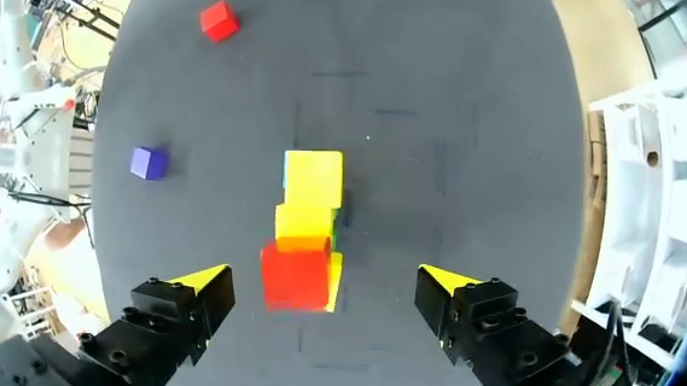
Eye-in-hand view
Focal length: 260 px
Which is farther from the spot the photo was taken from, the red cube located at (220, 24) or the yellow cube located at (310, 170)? The red cube.
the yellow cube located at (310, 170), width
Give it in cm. roughly 3.1 cm
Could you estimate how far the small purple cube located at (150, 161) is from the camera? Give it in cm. Approximately 21.1 cm.
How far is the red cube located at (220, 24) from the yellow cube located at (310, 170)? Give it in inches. Just about 7.9 in.
